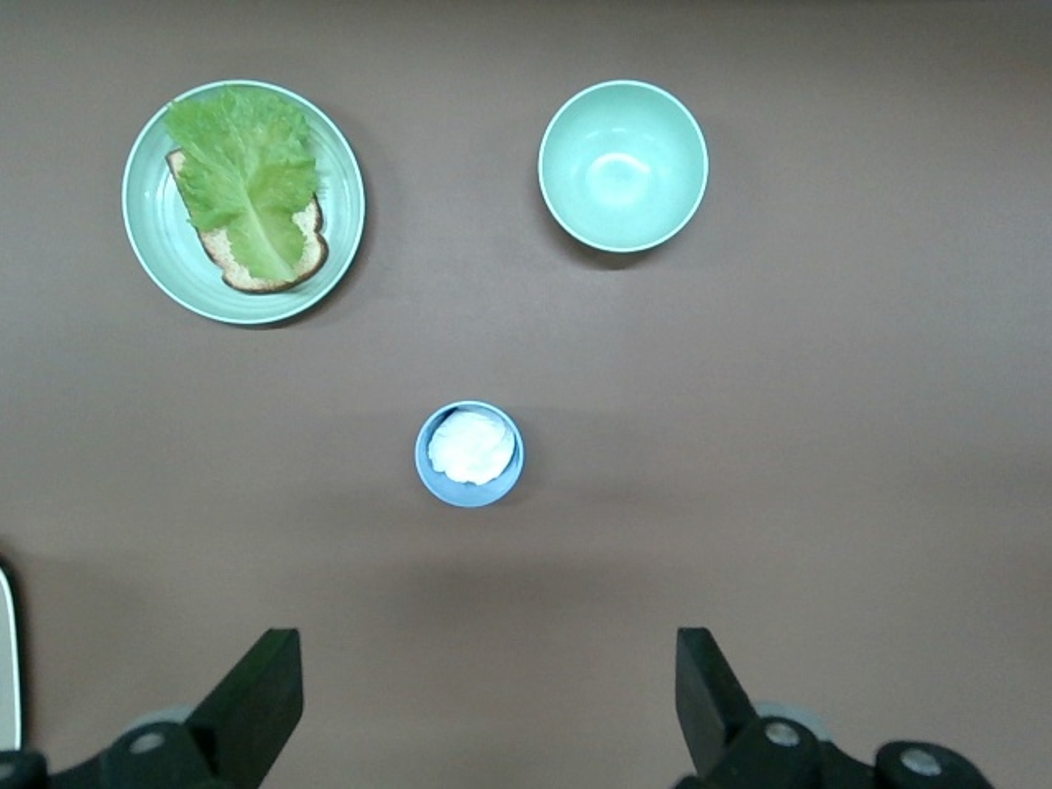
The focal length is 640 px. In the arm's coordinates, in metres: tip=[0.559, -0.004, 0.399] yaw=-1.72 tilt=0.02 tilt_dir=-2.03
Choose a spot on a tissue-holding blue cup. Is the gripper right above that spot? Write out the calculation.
Tissue-holding blue cup: at (462, 493)
Spot straight below the gripper: (510, 433)
Gap right in the image ≈ -0.042 m
Gap up in the image ≈ -0.051 m
Image right, in the arm's axes = (cos(yaw), sin(yaw)) = (cos(-1.72), sin(-1.72)) = (-0.149, -0.989)
Image up, in the arm's axes = (-sin(yaw), cos(yaw)) = (0.989, -0.149)
Move = gap right * image right + gap up * image up = -0.042 * (-0.149, -0.989) + (-0.051) * (0.989, -0.149) = (-0.044, 0.049) m
Goal = tip + move = (0.559, -0.004) + (-0.044, 0.049) = (0.515, 0.045) m
Length of the move = sqrt((-0.044)^2 + 0.049^2) = 0.066 m
Lined up (within 0.02 m)? 0.066 >= 0.02, so no
